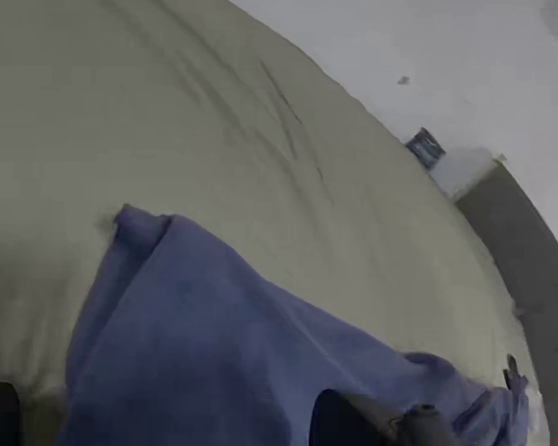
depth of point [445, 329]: 42 cm
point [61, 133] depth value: 15 cm
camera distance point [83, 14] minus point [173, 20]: -12 cm
